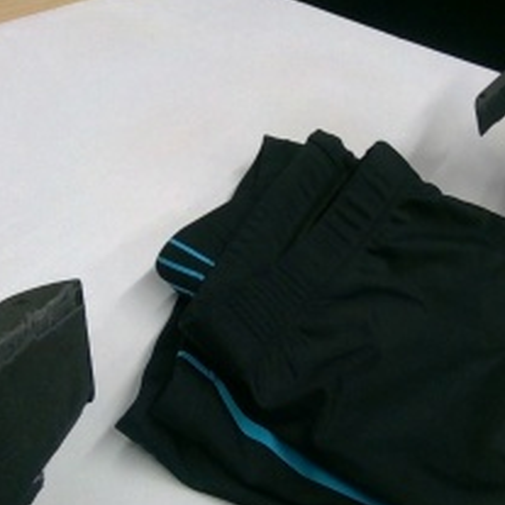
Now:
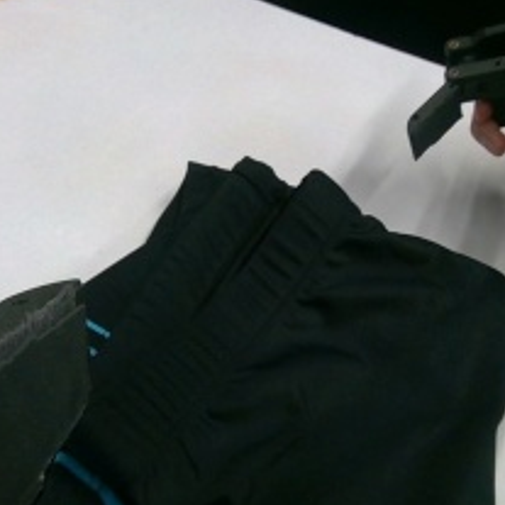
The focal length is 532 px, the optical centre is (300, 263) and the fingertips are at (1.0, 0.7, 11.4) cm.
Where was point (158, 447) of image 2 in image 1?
[262, 348]
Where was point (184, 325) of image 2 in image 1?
[273, 262]
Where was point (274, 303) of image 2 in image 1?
[347, 250]
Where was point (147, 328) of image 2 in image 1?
[244, 260]
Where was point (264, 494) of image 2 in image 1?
[350, 392]
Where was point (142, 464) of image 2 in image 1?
[252, 358]
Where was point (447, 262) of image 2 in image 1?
[497, 225]
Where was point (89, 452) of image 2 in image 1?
[205, 349]
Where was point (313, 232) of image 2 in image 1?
[380, 192]
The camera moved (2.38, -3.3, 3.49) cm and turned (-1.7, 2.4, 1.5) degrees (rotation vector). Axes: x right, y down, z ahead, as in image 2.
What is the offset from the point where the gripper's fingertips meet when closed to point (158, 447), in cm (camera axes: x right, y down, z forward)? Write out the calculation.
Match in image 1: (262, 348)
Lens distortion: small
Without the rotation = (262, 348) rotated by (1.7, -2.4, -1.5) degrees = (242, 333)
Parallax in y = 333 - 447 = -114 px
Pixels from centre = 333 - 263 = 70 px
Depth = (focal length * move down - pixels from centre * move ahead) / parallax = (532 * (-3.3) - 70 * 3.49) / (-114) = (-1755.6 - 244.3) / (-114) = -1999.9 / (-114) = 17.5 cm
Right of the camera = (x - centre x) * depth / focal length = (158 - 300) * 17.5 / 532 = -4.7 cm
Down from the camera = (y - centre y) * depth / focal length = (447 - 263) * 17.5 / 532 = 6.1 cm
Offset = (right, down, depth) - fingertips = (-4.7, 6.1, 17.5) - (1.0, 0.7, 11.4) = (-5.7, 5.4, 6.1) cm
Between the fingers? no
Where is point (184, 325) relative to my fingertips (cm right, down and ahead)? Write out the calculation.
Match in image 1: (273, 262)
Lens distortion: small
Without the rotation = (273, 262) rotated by (1.7, -2.4, -1.5) degrees = (250, 247)
Parallax in y = 247 - 325 = -78 px
Pixels from centre = 247 - 263 = -16 px
Depth = (focal length * move down - pixels from centre * move ahead) / parallax = (532 * (-3.3) - (-16) * 3.49) / (-78) = (-1755.6 - (-55.84)) / (-78) = -1699.76 / (-78) = 21.8 cm
Right of the camera = (x - centre x) * depth / focal length = (184 - 300) * 21.8 / 532 = -4.8 cm
Down from the camera = (y - centre y) * depth / focal length = (325 - 263) * 21.8 / 532 = 2.5 cm
Offset = (right, down, depth) - fingertips = (-4.8, 2.5, 21.8) - (1.0, 0.7, 11.4) = (-5.8, 1.8, 10.4) cm
Between the fingers? no
